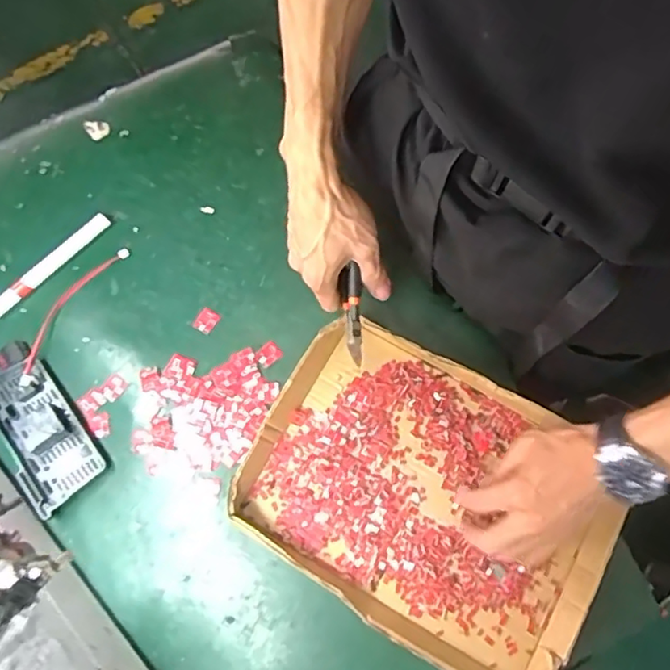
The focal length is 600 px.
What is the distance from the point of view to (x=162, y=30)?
1583 mm

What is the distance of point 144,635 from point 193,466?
0.150 m

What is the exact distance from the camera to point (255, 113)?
68.1cm

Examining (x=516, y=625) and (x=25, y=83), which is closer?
(x=516, y=625)

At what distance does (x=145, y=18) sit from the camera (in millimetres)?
1583

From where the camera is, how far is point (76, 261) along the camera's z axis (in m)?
0.661

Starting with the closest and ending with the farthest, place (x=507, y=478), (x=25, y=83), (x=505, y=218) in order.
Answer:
(x=505, y=218) → (x=507, y=478) → (x=25, y=83)

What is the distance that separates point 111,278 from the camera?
658 mm

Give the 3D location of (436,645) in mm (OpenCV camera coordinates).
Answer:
(88, 266, 522)

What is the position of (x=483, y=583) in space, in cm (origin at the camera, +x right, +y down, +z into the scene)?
(13.9, 22.9, 55.7)

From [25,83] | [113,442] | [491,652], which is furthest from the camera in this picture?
[25,83]

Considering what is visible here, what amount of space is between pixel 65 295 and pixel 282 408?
26.4 centimetres

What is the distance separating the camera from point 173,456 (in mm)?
604

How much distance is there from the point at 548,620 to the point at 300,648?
0.744ft

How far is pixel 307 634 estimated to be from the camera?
0.564 m

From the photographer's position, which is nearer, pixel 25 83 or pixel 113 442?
pixel 113 442

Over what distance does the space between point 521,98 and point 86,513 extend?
1.763 ft

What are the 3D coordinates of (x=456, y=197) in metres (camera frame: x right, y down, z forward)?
(0.083, -0.094, 0.399)

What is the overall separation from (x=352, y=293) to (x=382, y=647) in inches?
12.53

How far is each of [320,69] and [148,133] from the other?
32.4 cm

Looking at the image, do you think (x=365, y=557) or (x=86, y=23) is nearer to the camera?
(x=365, y=557)

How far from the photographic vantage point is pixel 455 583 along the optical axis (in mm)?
558

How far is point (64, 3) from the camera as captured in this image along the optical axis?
159.2 centimetres
